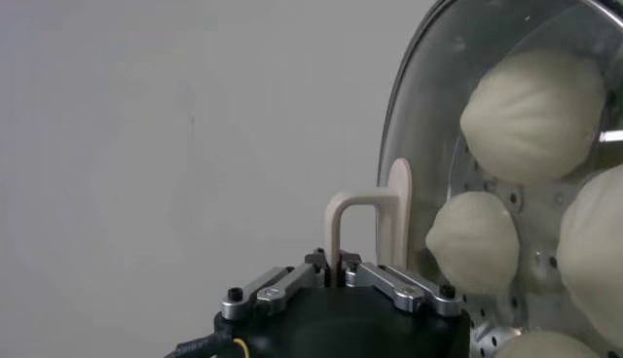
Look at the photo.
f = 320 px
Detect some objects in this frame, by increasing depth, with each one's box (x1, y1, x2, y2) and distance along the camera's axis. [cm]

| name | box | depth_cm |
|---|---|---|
| white steamed bun | [557, 165, 623, 347] | 11.2 |
| white steamed bun | [460, 50, 605, 184] | 16.1 |
| white steamed bun | [425, 192, 519, 295] | 22.1 |

